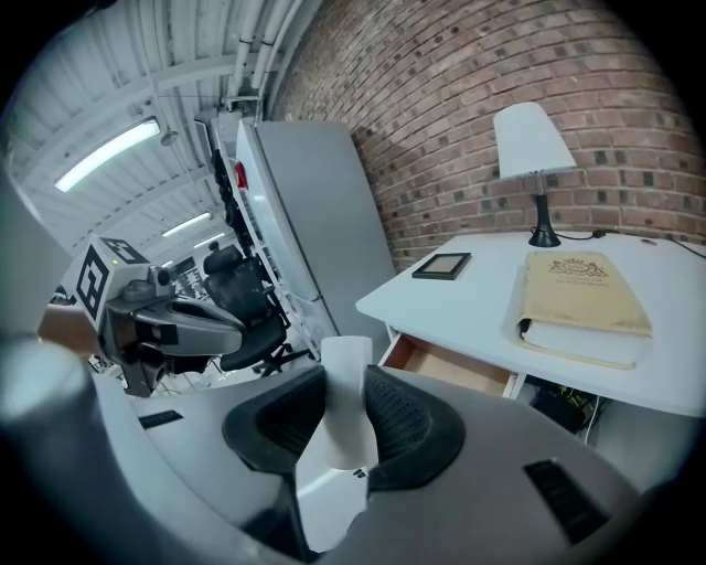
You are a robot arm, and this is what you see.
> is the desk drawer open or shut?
The desk drawer is open.
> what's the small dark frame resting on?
the white desk
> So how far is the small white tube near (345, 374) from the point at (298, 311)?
The distance is about 110.9 centimetres.
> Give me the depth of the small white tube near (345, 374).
Close to 10.1 centimetres.
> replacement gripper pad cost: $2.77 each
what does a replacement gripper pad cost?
$2.77 each
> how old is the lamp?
can't tell from the photo
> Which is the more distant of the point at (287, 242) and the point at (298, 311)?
The point at (298, 311) sits farther back.
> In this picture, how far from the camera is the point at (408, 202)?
About 77.6 centimetres from the camera.
